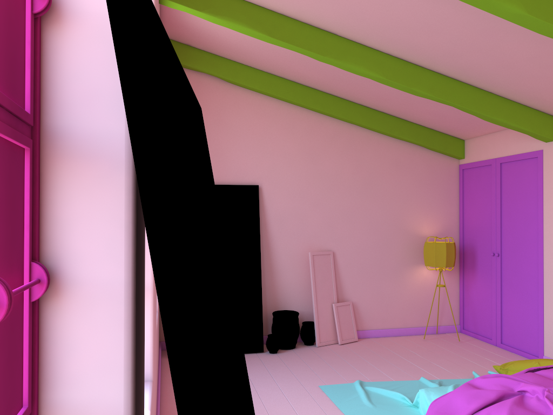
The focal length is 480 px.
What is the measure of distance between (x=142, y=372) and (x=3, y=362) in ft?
2.15

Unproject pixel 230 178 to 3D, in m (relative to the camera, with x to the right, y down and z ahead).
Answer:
(-0.63, -0.47, 6.58)

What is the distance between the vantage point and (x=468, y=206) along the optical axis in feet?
23.6

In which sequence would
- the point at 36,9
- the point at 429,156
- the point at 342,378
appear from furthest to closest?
1. the point at 429,156
2. the point at 342,378
3. the point at 36,9

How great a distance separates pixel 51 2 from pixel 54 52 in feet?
0.33

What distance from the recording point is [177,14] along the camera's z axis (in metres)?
5.47

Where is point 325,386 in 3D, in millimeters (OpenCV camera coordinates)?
(513, 1800, 4968)

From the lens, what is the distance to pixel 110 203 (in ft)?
3.52

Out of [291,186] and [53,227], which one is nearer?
[53,227]

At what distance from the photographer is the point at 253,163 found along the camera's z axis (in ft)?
21.8

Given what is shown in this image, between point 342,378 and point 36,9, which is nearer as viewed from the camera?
point 36,9

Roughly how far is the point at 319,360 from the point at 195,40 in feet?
14.2

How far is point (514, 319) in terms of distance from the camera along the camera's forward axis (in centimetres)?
623

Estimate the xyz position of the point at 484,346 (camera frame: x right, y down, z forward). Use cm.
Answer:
(283, 182, 654)

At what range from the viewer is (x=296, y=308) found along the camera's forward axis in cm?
677

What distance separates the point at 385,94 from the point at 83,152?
225 inches

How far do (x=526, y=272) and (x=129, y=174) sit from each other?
6.11m

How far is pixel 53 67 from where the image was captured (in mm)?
1047

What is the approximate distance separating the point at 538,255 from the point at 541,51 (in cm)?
265

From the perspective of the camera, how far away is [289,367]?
562 centimetres

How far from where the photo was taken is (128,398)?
1.08 metres

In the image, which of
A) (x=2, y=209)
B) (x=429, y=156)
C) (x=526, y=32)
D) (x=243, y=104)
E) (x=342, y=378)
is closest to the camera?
(x=2, y=209)

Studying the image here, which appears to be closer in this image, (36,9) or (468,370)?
(36,9)
